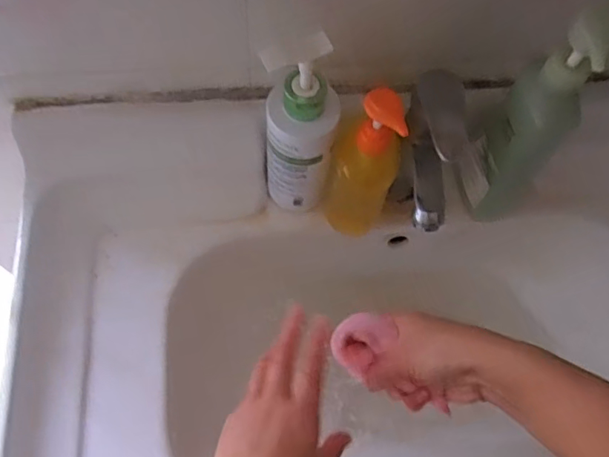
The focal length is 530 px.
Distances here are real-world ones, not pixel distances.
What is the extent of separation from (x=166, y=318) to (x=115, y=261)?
7.9 centimetres

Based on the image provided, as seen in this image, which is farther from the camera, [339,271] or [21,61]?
[339,271]

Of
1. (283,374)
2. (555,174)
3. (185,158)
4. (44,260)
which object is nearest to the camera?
(283,374)

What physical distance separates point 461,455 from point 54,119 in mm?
531

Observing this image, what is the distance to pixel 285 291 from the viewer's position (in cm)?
60.6

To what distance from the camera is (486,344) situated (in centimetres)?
38.3

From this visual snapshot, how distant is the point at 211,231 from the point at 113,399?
0.19m

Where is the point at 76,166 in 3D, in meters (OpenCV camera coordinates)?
(-0.232, -0.063, 0.538)

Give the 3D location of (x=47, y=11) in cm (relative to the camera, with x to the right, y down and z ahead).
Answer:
(-25.0, -21.1, 51.4)

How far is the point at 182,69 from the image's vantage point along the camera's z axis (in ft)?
1.81

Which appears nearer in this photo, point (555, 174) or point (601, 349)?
point (601, 349)

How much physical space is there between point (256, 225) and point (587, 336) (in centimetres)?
39.2

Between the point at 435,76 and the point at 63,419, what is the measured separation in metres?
0.46

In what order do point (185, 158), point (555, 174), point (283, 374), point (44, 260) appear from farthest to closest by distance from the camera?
point (555, 174), point (185, 158), point (44, 260), point (283, 374)

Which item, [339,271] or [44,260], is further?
[339,271]

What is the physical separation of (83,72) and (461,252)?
1.540 ft

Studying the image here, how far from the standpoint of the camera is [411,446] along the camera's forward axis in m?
0.56

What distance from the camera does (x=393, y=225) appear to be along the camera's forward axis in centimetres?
62.6

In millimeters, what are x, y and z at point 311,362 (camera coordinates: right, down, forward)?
(5, 95, 374)

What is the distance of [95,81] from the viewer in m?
0.55

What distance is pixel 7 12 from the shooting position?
0.51 metres

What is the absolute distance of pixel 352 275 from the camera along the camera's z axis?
0.63 meters

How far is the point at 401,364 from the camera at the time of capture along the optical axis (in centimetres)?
39.6
